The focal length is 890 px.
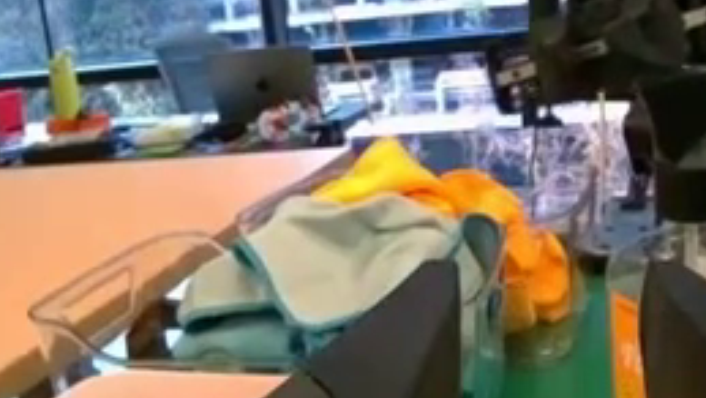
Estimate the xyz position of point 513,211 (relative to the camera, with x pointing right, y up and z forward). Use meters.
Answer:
(0.125, -0.009, 0.672)

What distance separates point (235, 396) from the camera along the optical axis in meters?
0.448

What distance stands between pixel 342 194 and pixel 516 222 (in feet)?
0.479

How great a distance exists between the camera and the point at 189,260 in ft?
2.965

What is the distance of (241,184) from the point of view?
1.227 metres

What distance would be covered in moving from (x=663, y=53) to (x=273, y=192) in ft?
2.194

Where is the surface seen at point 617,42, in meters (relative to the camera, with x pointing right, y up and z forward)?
(0.175, 0.103, 0.564)

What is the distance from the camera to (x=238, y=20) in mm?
3637

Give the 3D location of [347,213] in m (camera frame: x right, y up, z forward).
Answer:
(-0.002, -0.009, 0.529)

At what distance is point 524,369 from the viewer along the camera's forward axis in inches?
23.32

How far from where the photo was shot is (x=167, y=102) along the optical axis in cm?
377.0

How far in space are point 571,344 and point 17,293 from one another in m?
0.517

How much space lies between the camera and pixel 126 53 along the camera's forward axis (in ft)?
12.402

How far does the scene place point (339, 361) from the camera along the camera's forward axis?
7.9 cm

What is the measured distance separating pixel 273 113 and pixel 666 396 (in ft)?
7.264

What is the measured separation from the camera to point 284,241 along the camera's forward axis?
1.644 ft
